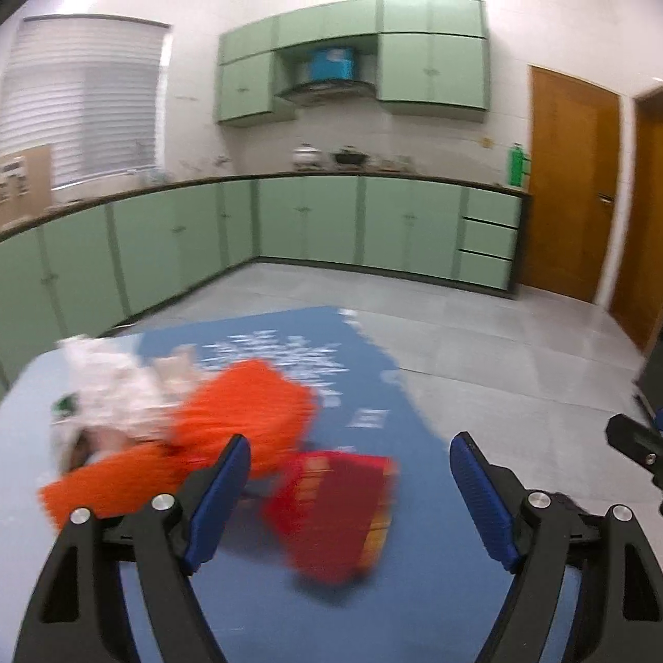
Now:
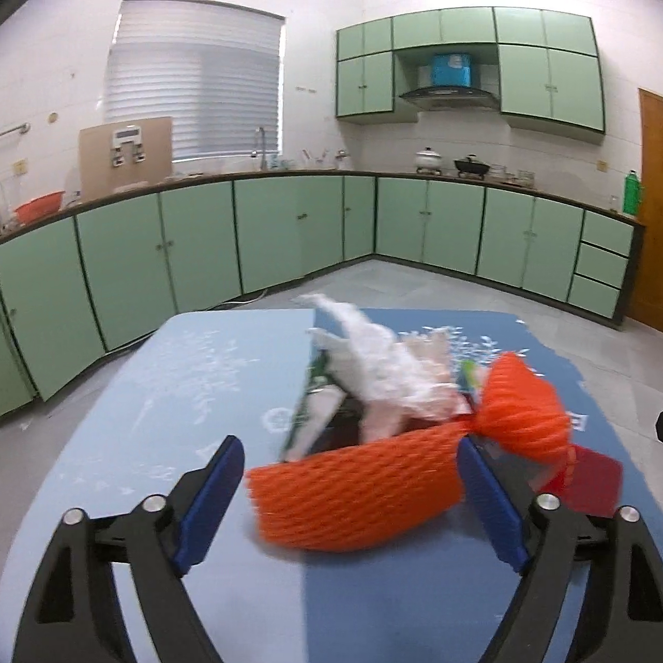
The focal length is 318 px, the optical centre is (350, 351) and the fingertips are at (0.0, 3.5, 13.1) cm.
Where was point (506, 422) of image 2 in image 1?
[187, 439]
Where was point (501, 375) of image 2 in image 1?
[201, 391]
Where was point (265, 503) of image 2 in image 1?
[52, 515]
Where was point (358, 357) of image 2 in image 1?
[76, 391]
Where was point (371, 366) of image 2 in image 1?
[87, 397]
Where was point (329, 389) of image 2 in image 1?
[68, 420]
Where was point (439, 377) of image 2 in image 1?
[172, 396]
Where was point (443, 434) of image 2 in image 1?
[140, 453]
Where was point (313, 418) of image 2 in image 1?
[62, 445]
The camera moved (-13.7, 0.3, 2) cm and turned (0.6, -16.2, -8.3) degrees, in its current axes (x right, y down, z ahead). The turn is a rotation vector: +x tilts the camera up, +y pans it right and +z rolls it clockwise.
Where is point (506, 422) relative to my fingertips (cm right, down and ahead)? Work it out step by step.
In image 1: (187, 439)
Lens distortion: too large to triangulate
Estimated depth ≈ 15.9 cm
Right of the camera ≈ 8.7 cm
Down from the camera ≈ 3.9 cm
From the fingertips = (right, down, depth) - fingertips = (8.7, 3.9, 15.9) - (0.0, 3.5, 13.1) = (8.7, 0.4, 2.8) cm
Between the fingers? no
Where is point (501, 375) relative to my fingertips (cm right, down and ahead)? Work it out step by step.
In image 1: (201, 391)
Lens distortion: too large to triangulate
Estimated depth ≈ 18.7 cm
Right of the camera ≈ 9.7 cm
Down from the camera ≈ 1.5 cm
From the fingertips = (right, down, depth) - fingertips = (9.7, 1.5, 18.7) - (0.0, 3.5, 13.1) = (9.7, -2.0, 5.6) cm
Between the fingers? no
